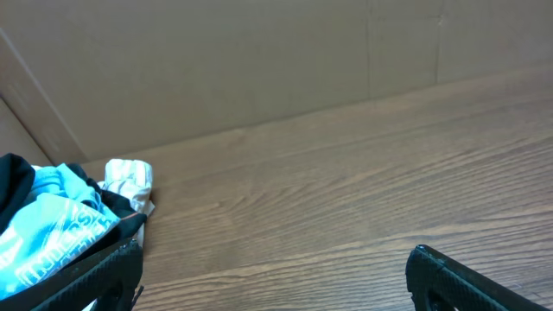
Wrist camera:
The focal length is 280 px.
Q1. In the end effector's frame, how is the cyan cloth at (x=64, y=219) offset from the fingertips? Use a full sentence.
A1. It's 0.193 meters to the left, 0.091 meters down and 0.129 meters forward.

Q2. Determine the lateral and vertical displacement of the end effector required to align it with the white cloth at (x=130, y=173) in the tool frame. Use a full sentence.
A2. The gripper should go 0.211 meters to the left and 0.126 meters down.

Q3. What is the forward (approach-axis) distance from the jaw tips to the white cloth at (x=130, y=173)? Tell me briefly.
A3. 0.277 meters or so.

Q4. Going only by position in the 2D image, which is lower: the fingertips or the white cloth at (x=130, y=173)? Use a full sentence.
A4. The fingertips are lower in the 2D image.

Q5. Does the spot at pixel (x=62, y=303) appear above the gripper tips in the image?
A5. No.

